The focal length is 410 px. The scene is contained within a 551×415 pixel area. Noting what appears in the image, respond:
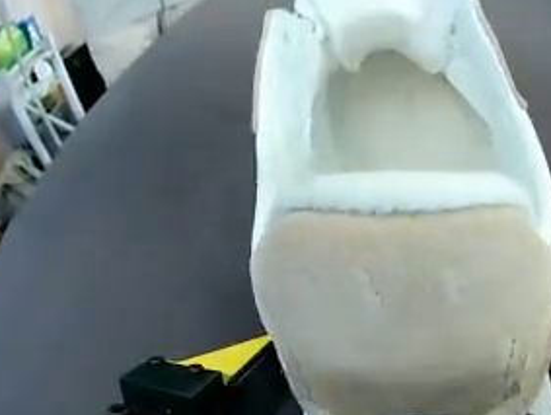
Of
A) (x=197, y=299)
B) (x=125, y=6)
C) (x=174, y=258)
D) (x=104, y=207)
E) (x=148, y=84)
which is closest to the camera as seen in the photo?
(x=197, y=299)

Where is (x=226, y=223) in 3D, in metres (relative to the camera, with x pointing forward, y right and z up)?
(0.250, -0.030, -0.009)

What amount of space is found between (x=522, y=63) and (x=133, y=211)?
33.6cm

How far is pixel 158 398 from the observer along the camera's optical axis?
78mm

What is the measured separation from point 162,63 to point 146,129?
190mm

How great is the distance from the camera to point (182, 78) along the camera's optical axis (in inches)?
18.02

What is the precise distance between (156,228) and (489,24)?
0.374 metres

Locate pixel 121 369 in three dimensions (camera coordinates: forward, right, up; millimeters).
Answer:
(199, -89, -82)

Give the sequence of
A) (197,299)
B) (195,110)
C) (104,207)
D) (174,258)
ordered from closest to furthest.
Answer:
(197,299) → (174,258) → (104,207) → (195,110)

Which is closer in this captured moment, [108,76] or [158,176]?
[158,176]

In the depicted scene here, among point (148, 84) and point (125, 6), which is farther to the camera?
point (125, 6)

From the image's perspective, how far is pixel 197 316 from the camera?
207 mm

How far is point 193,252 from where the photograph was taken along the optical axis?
24.2 centimetres

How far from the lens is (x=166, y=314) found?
0.215 meters

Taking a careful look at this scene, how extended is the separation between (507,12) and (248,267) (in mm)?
402

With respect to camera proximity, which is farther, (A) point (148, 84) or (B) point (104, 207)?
(A) point (148, 84)

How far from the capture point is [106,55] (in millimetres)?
924

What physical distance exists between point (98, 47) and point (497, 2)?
0.895 m

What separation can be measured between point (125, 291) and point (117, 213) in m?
0.081

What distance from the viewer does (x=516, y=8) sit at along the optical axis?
1.244 ft

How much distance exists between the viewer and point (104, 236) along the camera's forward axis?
285 mm

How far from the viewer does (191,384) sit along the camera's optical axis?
0.082 m

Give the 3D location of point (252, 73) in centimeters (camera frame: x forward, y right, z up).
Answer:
(40.5, -3.0, 13.4)
